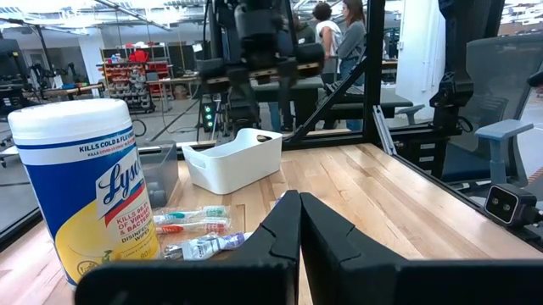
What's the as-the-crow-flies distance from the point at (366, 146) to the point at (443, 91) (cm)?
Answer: 28.2 centimeters
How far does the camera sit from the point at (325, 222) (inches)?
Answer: 3.1 inches
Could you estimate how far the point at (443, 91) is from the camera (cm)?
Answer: 77.2 centimeters
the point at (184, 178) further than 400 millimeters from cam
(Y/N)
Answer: Y
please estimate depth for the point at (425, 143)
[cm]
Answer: 80.3 centimeters
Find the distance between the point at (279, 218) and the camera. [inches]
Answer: 3.2 inches
